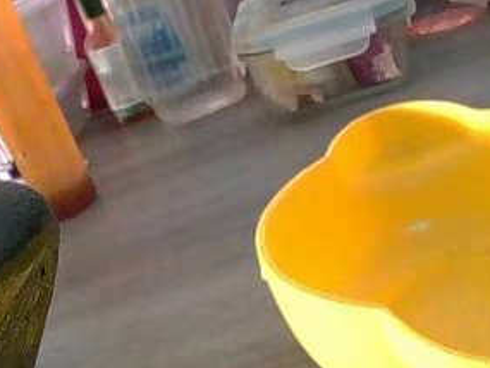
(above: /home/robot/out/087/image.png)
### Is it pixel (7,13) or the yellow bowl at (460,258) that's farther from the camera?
pixel (7,13)

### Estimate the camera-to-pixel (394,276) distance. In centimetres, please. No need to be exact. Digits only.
23

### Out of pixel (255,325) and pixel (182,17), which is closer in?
pixel (255,325)

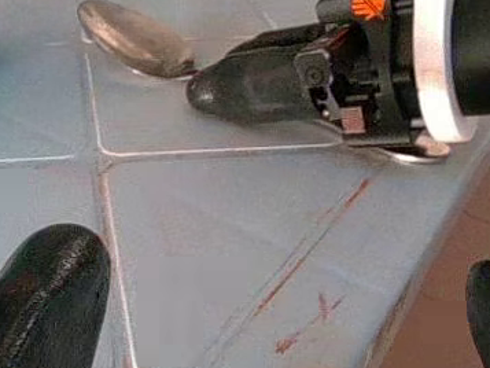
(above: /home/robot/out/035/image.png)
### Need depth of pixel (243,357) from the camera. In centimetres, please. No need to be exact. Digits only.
15

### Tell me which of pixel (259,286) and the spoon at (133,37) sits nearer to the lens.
pixel (259,286)

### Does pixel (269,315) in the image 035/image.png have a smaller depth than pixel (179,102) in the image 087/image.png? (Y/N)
Y.

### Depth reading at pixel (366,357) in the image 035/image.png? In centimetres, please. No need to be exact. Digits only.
16

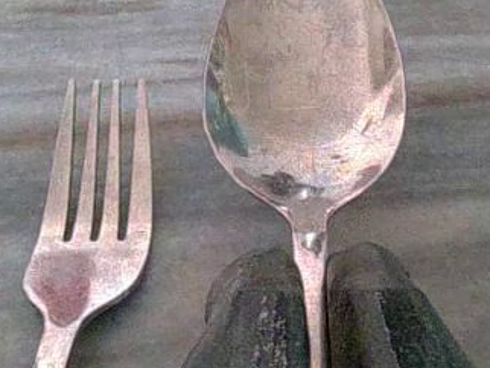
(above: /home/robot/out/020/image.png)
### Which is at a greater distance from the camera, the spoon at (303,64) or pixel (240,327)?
spoon at (303,64)

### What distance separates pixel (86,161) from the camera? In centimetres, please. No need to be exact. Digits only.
15

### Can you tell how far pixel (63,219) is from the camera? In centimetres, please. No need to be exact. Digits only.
13

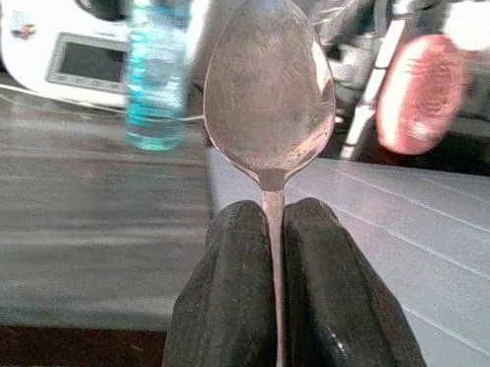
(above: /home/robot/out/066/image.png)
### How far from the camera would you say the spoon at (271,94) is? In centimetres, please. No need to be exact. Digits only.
12

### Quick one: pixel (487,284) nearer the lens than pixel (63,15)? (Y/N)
Y.

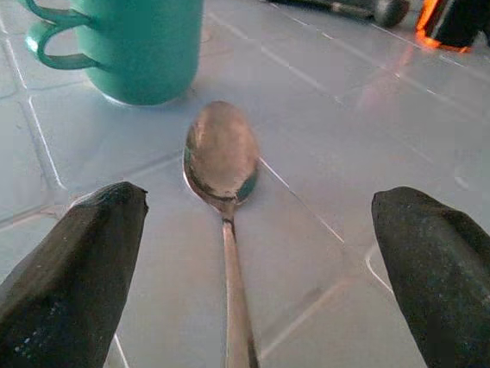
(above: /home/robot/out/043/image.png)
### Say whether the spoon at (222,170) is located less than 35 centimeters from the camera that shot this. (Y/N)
Y.

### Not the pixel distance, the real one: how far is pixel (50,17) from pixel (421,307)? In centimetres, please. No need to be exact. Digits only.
20

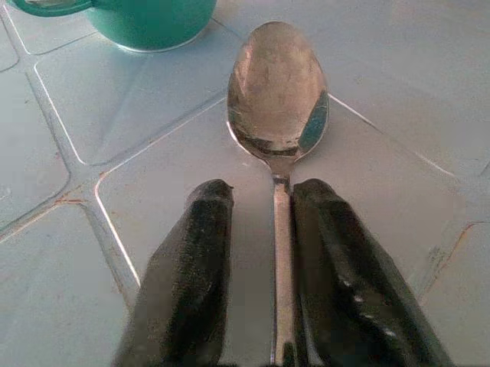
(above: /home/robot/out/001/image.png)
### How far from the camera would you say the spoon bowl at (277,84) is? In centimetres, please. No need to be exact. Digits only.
13

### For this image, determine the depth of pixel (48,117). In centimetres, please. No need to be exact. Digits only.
14

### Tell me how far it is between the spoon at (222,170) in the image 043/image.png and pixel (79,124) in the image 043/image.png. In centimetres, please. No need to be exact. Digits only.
10

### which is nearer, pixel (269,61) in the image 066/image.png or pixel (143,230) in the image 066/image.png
pixel (269,61) in the image 066/image.png

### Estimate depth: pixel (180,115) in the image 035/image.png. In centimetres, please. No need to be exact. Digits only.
25

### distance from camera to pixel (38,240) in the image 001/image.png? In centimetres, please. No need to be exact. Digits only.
10

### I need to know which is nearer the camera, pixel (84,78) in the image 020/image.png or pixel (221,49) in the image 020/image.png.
pixel (221,49) in the image 020/image.png

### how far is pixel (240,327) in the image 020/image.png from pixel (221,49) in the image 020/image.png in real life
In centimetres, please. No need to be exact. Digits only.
7

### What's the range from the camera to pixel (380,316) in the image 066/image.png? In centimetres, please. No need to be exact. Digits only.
6

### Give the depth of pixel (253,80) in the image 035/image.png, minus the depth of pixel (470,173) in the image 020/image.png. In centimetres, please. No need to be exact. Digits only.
8

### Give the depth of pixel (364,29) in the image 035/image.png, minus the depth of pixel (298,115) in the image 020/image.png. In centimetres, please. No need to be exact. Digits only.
7

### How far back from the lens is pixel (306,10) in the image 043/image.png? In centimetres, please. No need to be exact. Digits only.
48

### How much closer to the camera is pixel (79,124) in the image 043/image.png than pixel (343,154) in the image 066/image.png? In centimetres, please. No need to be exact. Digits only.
38

